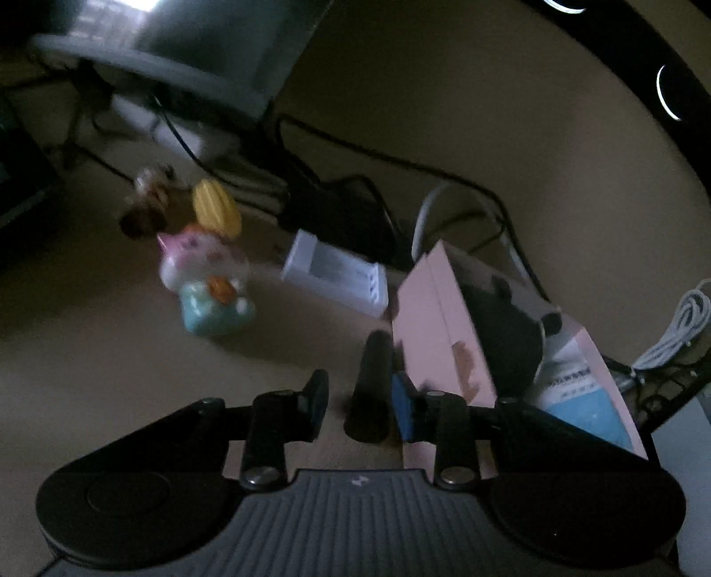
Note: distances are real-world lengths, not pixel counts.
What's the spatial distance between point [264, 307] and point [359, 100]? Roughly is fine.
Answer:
Around 8 inches
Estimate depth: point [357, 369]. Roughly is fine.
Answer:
Around 8 inches
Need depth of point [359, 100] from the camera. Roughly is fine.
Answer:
Around 11 inches
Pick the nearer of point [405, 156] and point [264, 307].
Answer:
Point [264, 307]
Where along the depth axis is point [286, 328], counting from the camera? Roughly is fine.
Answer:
Around 7 inches
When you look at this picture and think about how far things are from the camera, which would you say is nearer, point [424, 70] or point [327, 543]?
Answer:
Point [327, 543]
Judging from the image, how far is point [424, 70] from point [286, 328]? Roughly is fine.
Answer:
Around 10 inches
